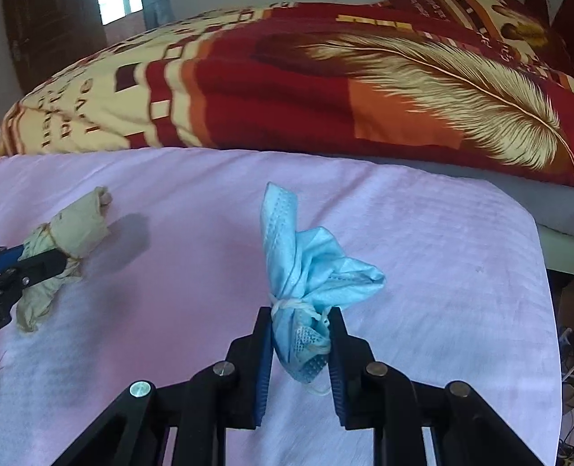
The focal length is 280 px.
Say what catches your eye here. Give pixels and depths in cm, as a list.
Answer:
- crumpled blue face mask (308,267): 11.0 cm
- wad (78,227): 15.9 cm

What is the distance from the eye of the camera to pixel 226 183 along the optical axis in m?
0.24

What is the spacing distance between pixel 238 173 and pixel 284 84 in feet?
0.33

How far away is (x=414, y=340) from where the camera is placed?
13.6 centimetres

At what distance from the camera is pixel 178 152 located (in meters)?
0.28

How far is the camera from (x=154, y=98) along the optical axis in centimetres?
28.5

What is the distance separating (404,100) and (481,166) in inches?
4.10

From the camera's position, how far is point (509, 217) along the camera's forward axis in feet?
0.62

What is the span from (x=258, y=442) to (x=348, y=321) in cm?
8.4

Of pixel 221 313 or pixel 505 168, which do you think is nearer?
pixel 221 313

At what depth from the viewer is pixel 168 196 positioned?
0.23 meters

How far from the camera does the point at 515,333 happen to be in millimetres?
126

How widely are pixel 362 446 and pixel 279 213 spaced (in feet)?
0.39

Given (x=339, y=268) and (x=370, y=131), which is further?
(x=370, y=131)

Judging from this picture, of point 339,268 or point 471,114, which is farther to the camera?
point 471,114

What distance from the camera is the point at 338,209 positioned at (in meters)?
0.20

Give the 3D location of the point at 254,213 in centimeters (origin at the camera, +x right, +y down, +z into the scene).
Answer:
(-2.5, -1.5, 21.0)

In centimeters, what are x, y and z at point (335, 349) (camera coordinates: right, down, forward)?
(1.6, 3.9, 8.7)
